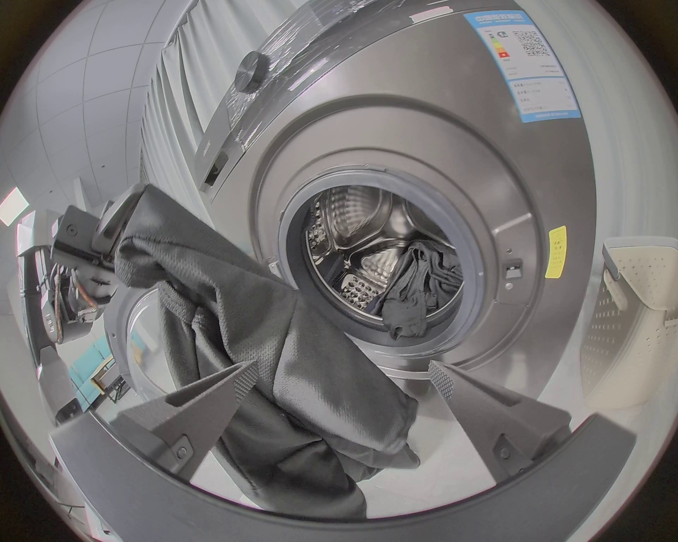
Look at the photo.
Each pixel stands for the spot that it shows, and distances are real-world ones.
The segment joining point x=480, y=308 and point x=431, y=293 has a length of 18 centimetres.
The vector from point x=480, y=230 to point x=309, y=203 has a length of 21 centimetres.
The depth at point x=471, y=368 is 23 centimetres.
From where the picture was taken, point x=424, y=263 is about 37 centimetres away.
